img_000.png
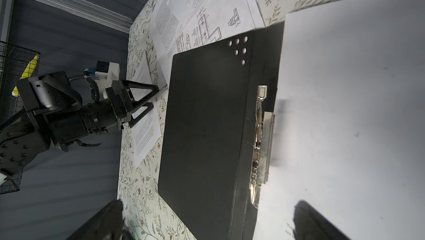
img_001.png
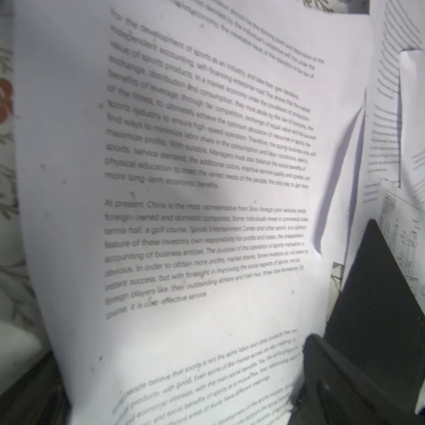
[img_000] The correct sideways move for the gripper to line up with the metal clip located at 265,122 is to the right.
